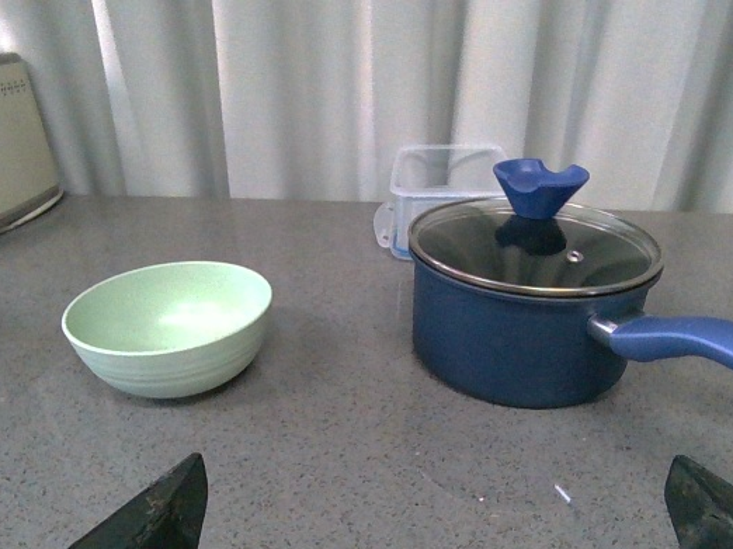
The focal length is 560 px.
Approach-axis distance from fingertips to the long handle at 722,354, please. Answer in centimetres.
15.2 centimetres
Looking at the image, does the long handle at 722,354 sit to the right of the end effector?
yes
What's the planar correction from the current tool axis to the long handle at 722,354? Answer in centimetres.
15.5 centimetres right, 6.8 centimetres down
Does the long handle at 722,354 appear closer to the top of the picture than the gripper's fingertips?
yes
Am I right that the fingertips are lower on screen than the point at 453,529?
no
